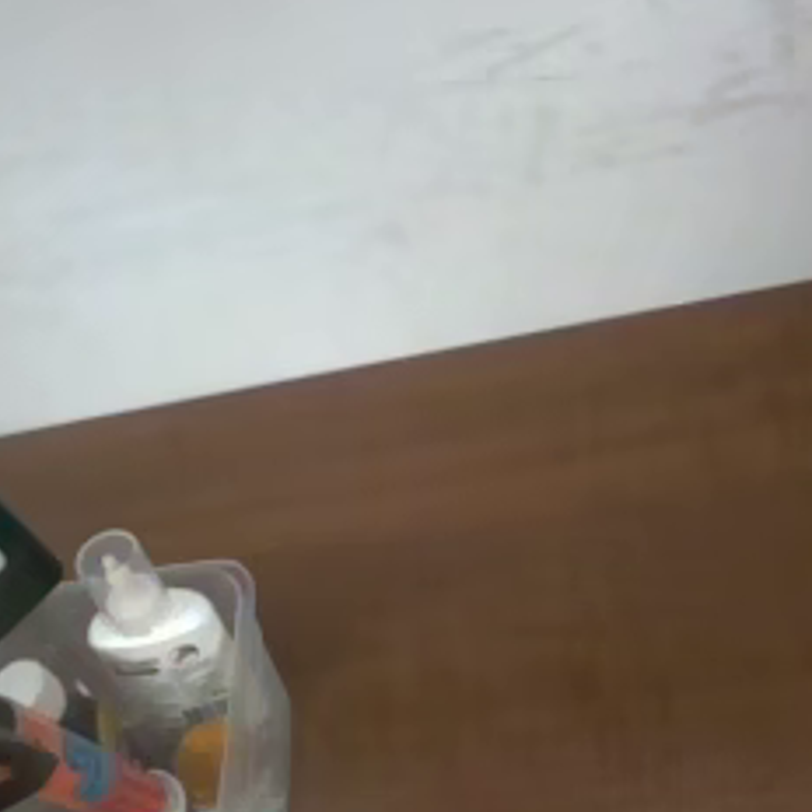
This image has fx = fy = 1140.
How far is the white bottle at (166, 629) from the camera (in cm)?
55.2
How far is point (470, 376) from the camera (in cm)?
72.7
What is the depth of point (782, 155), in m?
0.64
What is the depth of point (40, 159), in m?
0.65
